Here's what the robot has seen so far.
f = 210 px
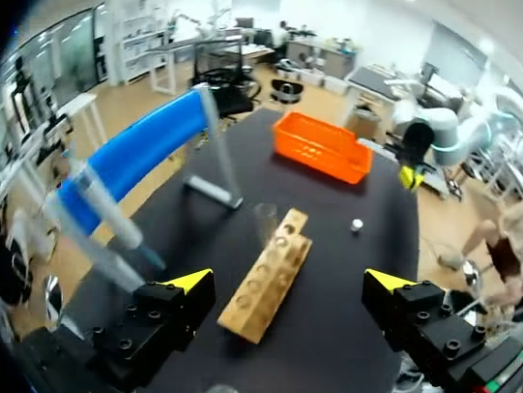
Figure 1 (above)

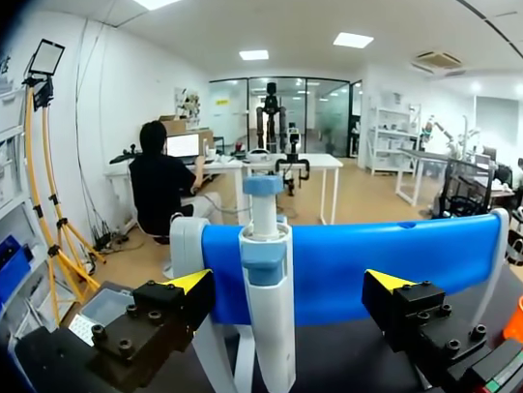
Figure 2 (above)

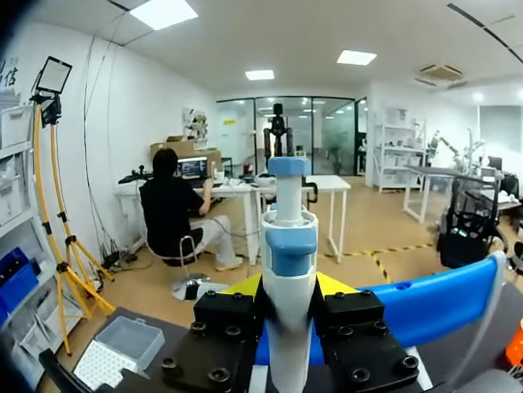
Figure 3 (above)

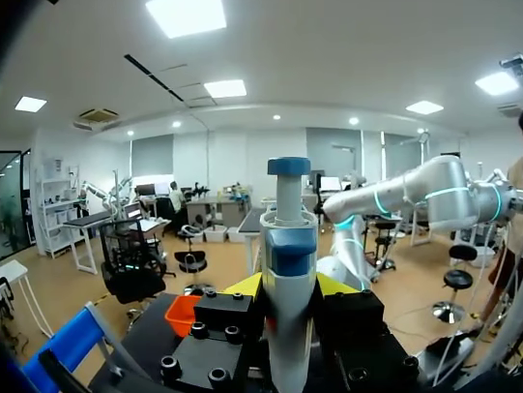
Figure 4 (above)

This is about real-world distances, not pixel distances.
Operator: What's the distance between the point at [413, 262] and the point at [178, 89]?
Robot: 439.3 cm
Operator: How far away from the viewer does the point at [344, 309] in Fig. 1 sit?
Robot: 33.7 cm
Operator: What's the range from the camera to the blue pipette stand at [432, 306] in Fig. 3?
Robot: 10.6 cm
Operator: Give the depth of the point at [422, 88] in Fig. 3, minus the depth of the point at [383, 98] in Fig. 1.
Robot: 177.8 cm
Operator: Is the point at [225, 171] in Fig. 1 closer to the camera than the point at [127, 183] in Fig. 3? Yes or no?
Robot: Yes
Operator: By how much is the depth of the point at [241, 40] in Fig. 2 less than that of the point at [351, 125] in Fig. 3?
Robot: 208.3 cm
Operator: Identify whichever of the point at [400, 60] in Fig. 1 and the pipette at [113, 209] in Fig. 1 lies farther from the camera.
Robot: The point at [400, 60] in Fig. 1
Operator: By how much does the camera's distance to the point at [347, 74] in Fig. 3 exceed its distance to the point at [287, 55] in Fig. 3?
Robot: 61.3 cm
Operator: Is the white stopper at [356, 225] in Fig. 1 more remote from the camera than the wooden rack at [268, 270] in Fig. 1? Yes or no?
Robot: Yes
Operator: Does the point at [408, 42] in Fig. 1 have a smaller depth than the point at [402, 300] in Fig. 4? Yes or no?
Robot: No
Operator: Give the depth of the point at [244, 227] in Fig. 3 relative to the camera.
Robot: 269.9 cm
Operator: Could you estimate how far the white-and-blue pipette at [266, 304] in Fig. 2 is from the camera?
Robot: 8.4 cm
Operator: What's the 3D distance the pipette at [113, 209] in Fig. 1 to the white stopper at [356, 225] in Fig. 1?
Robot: 47.0 cm
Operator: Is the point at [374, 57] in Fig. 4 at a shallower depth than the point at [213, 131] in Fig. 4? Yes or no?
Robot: Yes
